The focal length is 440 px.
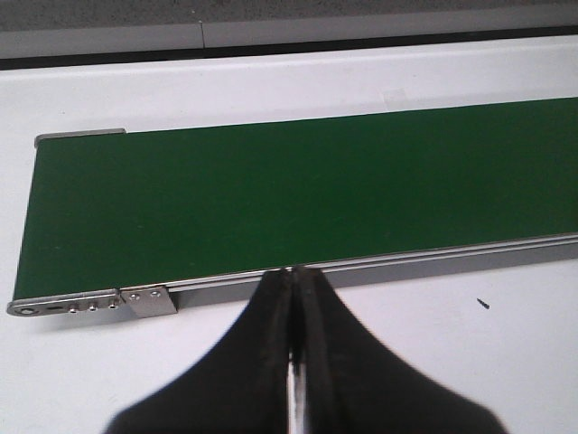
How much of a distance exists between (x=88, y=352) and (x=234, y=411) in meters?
0.371

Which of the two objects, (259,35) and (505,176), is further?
(259,35)

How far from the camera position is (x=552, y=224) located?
38.6 centimetres

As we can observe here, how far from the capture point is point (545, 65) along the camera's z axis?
0.596m

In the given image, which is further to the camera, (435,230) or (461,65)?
(461,65)

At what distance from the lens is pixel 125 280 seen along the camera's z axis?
34.0 cm

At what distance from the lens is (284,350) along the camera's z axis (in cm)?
8.7

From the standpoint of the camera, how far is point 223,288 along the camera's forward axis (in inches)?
16.19

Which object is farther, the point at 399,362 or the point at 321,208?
the point at 321,208

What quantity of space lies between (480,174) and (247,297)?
0.243 m

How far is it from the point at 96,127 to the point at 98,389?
275 millimetres

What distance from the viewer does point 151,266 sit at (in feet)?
1.138

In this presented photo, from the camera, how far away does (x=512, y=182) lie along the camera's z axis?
0.407m

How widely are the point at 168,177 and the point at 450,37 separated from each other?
439mm

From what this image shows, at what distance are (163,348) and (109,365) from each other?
1.75 inches

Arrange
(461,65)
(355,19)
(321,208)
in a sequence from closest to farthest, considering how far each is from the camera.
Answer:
(321,208) < (355,19) < (461,65)

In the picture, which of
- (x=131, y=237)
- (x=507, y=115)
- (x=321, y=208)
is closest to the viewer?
(x=131, y=237)

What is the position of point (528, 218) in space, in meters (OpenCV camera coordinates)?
(0.208, 0.019, 0.388)

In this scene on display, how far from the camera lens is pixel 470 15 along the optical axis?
57.3 centimetres

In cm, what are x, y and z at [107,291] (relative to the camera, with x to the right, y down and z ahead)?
(-13.6, 7.1, 33.4)

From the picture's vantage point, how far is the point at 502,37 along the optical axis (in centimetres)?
62.0

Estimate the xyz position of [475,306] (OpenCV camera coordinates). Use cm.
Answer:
(17.4, 10.3, 41.8)

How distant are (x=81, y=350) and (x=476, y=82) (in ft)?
1.749
